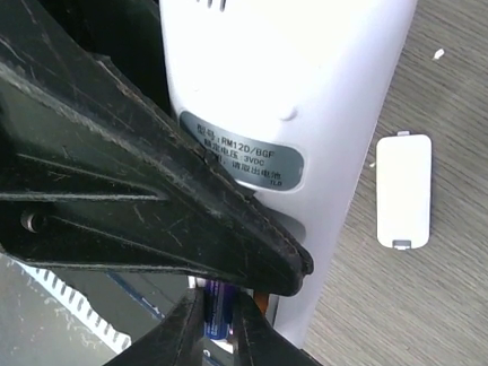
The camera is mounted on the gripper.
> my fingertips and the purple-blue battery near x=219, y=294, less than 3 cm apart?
Yes
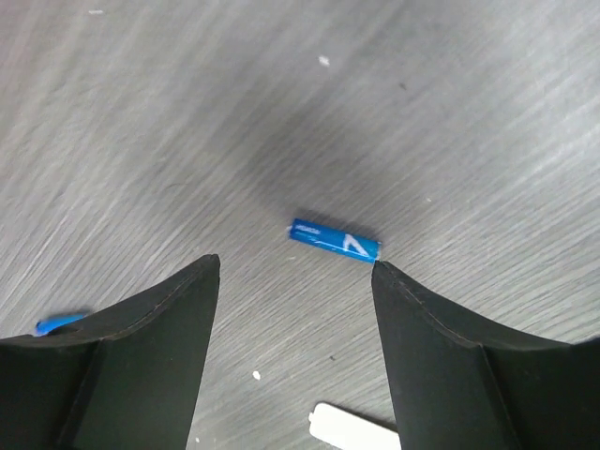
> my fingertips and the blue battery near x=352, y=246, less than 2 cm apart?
No
